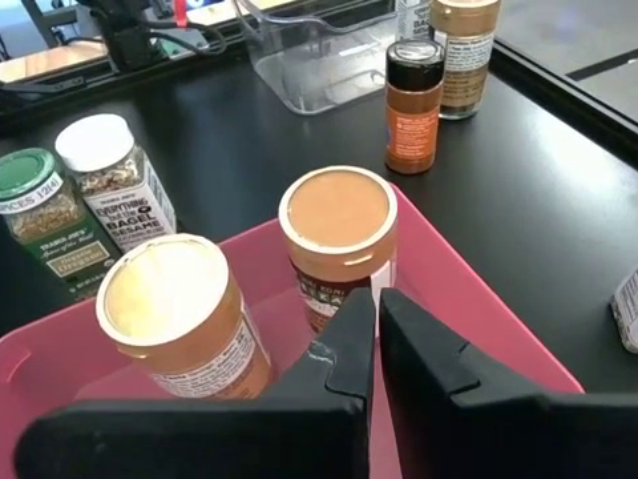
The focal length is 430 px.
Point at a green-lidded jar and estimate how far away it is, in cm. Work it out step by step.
Position in the image: (37, 212)
Edges: (21, 245), (79, 198)
Size in the image = √((79 − 21)² + (245 − 198)²) = 75 px
Physical size ≈ 4.5 cm
Distance from the camera = focal length × physical size / size in the image = 430 × 4.5 / 75 = 25.8 cm
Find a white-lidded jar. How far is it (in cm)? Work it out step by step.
Position in the image: (116, 180)
Edges: (84, 199), (149, 162)
Size in the image = √((149 − 84)² + (199 − 162)²) = 75 px
Physical size ≈ 4.8 cm
Distance from the camera = focal length × physical size / size in the image = 430 × 4.8 / 75 = 27.5 cm
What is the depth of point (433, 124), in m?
0.354
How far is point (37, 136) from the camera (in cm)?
47.1
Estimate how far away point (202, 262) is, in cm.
19.7
